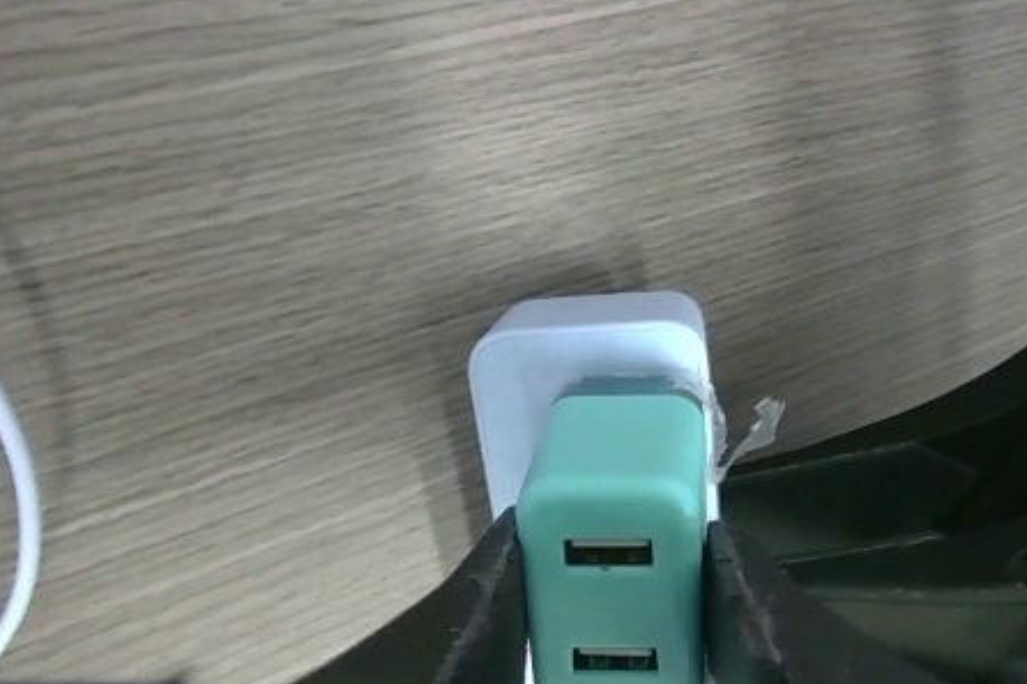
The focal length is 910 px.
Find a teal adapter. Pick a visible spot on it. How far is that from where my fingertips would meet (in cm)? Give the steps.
Where the fingertips would meet: at (624, 530), depth ~ 14.9 cm
Teal adapter: at (609, 512), depth ~ 12.5 cm
Ahead = object depth - fingertip depth = 12.5 - 14.9 = -2.4 cm
Right of the fingertips ~ -0.2 cm
Down from the fingertips ~ -0.5 cm
Distance = sqrt(ahead**2 + right**2 + down**2) = sqrt((-2.4)**2 + (-0.2)**2 + (-0.5)**2) = 2.5 cm
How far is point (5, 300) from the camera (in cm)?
14.4
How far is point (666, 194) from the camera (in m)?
0.198
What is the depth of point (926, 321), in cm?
25.0
